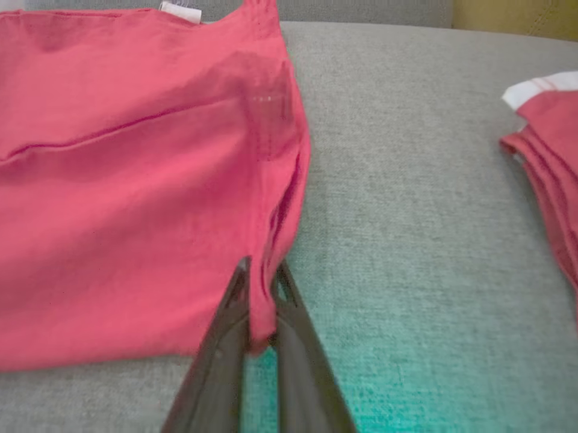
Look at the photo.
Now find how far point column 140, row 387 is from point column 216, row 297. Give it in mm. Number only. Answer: 34
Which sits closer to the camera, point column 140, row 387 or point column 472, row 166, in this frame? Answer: point column 140, row 387
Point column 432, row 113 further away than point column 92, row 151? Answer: yes
